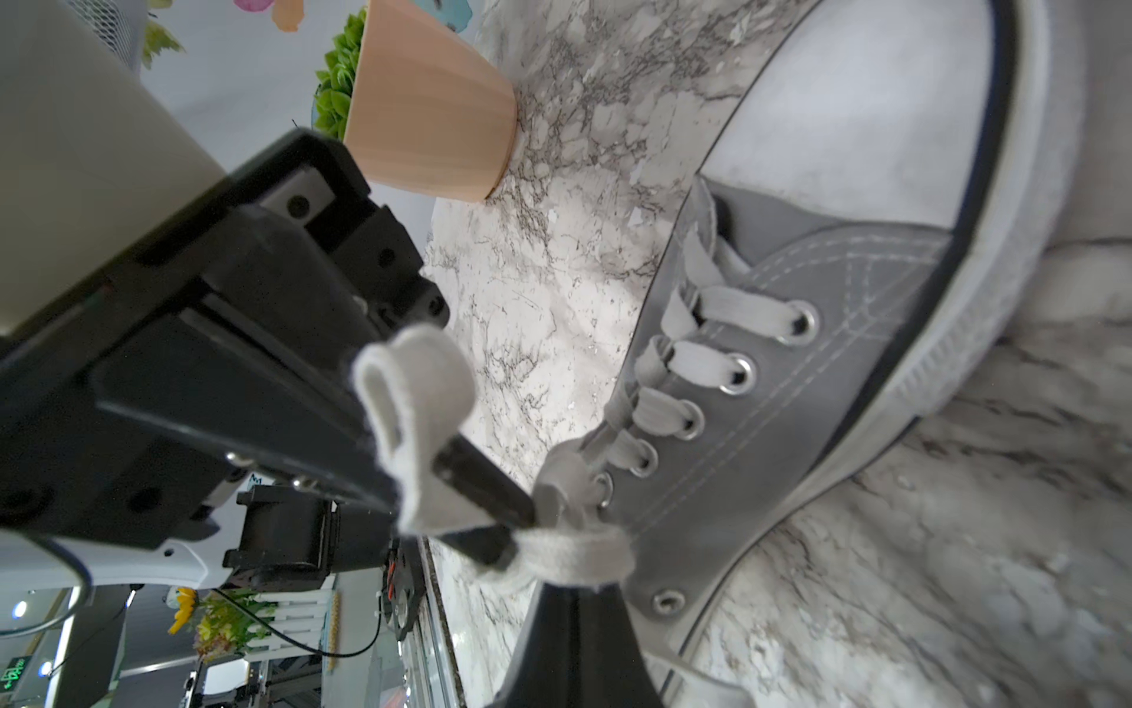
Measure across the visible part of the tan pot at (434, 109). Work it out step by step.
True size ≈ 12.7 cm
Opposite edges: (354, 85), (516, 116)
Size in pixels = √((516 - 354)² + (116 - 85)²) = 165 px
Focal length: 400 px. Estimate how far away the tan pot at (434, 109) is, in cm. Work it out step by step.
Distance = focal length × true size / size in pixels = 400 × 12.7 / 165 = 30.8 cm
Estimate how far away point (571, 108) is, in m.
0.274
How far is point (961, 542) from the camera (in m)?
0.092
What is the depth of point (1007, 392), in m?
0.089
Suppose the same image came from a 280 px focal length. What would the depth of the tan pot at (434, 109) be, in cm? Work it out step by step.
Distance = focal length × true size / size in pixels = 280 × 12.7 / 165 = 21.6 cm
